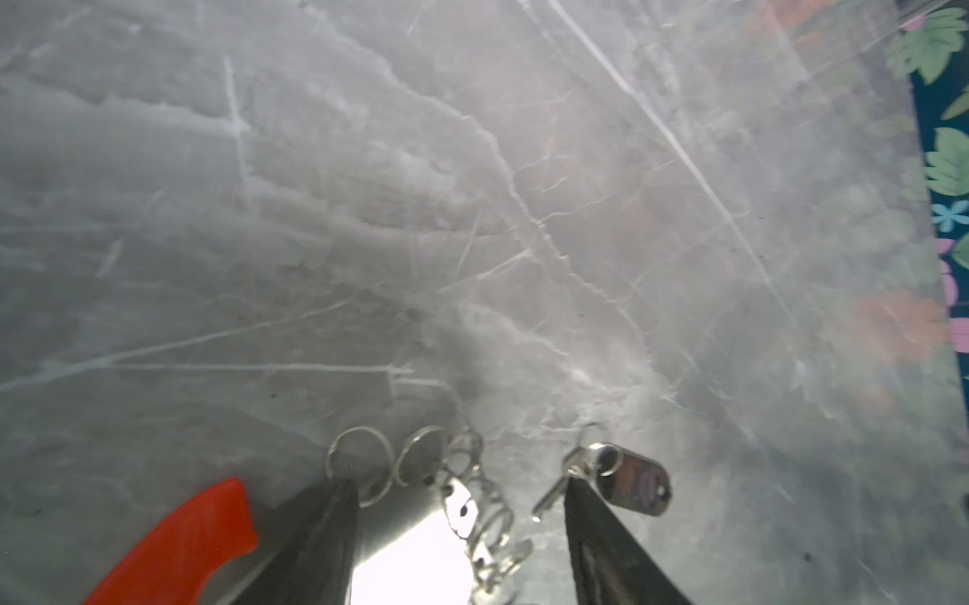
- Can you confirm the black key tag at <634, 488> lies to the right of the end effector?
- Yes
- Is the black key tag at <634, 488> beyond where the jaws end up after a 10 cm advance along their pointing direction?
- No
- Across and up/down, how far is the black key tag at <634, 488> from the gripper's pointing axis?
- 8.1 cm to the right, 5.5 cm down
